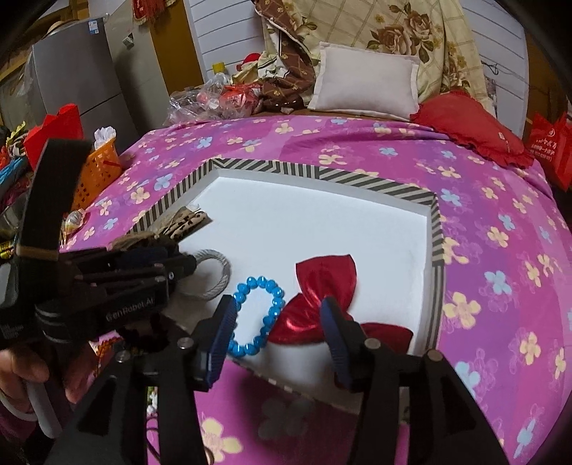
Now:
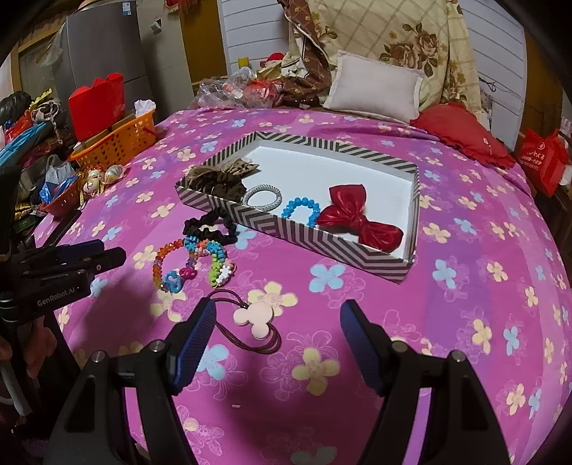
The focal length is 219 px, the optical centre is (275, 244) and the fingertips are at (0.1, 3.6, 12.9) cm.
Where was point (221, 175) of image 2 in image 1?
[153, 242]
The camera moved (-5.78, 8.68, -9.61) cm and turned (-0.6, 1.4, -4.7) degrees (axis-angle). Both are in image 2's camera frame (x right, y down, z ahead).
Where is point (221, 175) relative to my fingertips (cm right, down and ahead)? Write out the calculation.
In image 1: (153, 242)
Lens distortion: too large to triangulate
Estimated depth ≈ 30.0 cm
Right of the camera ≈ -7.8 cm
Down from the camera ≈ -10.0 cm
Offset = (right, down, depth) − fingertips = (-7.8, -10.0, 30.0) − (0.1, 3.6, 12.9) = (-7.9, -13.6, 17.1) cm
If I closed now, would that point be between the fingertips? no
